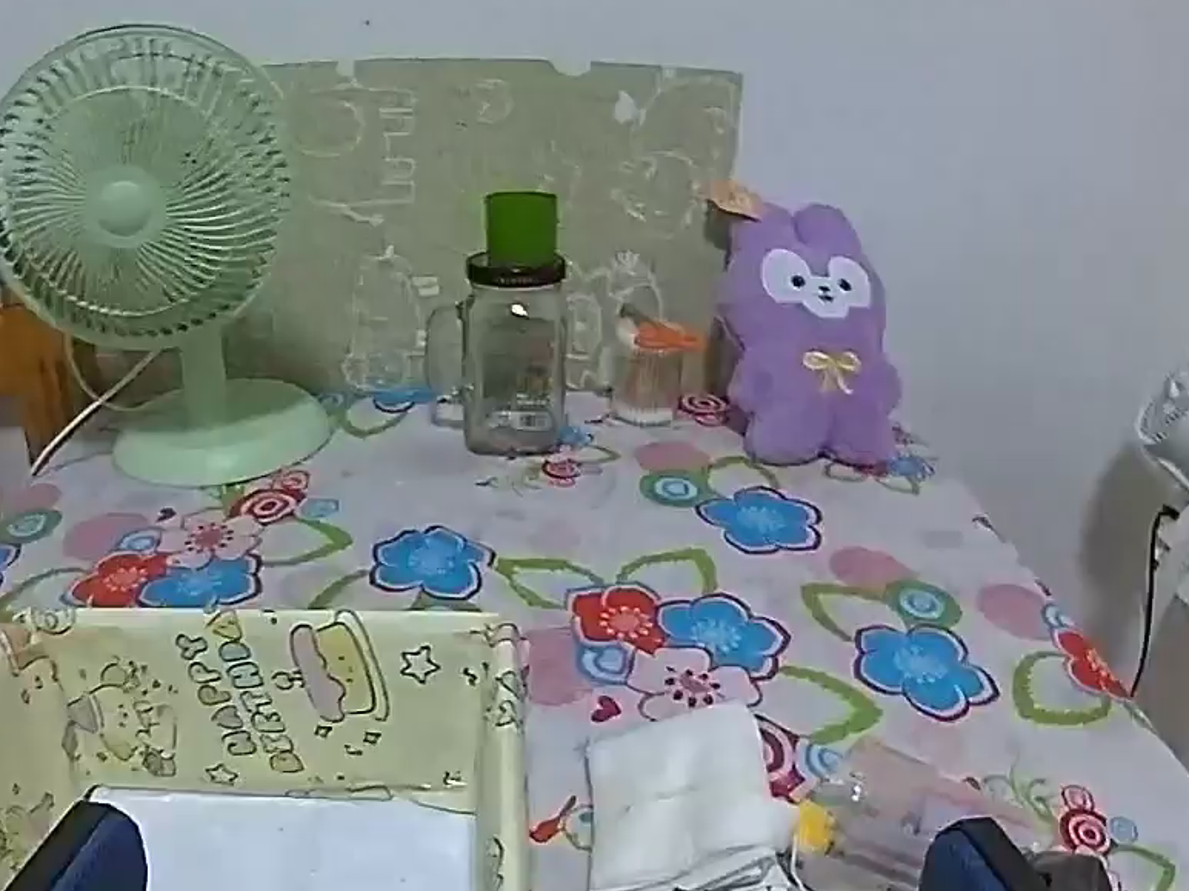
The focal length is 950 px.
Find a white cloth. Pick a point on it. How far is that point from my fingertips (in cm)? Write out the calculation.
Where the fingertips would meet: at (524, 788), depth ≈ 13.1 cm
White cloth: at (683, 802), depth ≈ 34.6 cm
Forward = object depth - fingertip depth = 34.6 - 13.1 = 21.5 cm
Right of the fingertips ≈ 6.0 cm
Down from the fingertips ≈ 6.4 cm
Total distance = √(forward² + right² + down²) = √(21.5² + 6.0² + 6.4²) = 23.2 cm
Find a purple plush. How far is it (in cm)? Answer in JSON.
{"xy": [803, 302], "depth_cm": 68.0}
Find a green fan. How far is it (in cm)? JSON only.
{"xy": [136, 185], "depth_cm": 50.0}
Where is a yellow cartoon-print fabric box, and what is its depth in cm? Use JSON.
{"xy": [342, 705], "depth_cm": 34.7}
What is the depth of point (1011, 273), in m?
0.775
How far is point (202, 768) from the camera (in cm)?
35.9
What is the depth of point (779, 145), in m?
0.722
